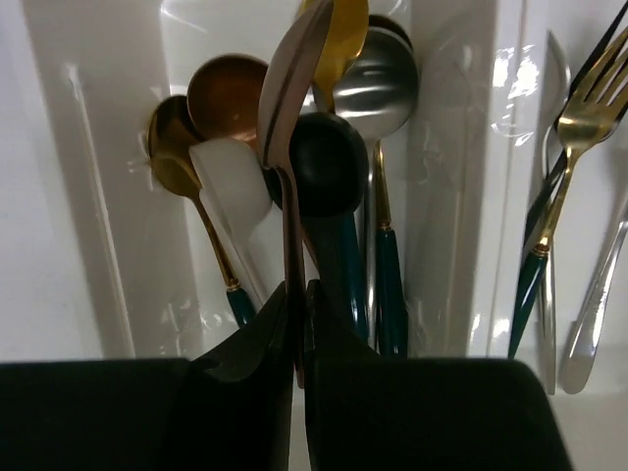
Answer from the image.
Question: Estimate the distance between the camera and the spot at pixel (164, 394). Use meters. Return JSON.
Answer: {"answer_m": 0.032}

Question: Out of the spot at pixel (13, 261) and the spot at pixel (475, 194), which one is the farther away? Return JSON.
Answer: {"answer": "spot at pixel (13, 261)"}

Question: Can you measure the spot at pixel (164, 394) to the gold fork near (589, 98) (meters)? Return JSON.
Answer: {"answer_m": 0.212}

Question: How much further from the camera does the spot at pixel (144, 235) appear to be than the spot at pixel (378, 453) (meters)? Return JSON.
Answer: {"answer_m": 0.140}

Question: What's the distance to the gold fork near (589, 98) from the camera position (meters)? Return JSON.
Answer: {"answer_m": 0.174}

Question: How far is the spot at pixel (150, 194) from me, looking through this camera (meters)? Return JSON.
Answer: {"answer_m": 0.175}

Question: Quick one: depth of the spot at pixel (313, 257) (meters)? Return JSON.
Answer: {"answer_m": 0.189}

